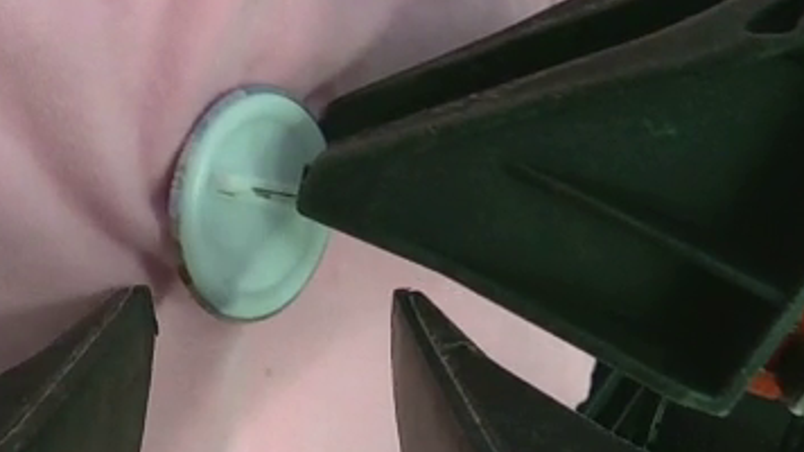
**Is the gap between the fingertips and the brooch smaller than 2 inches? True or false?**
true

